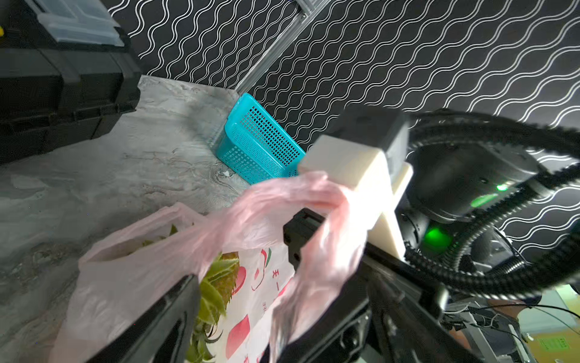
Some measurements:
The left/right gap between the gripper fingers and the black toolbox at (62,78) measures 24.6 cm to the left.
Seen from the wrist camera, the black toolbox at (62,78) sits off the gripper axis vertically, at 7.3 cm up.
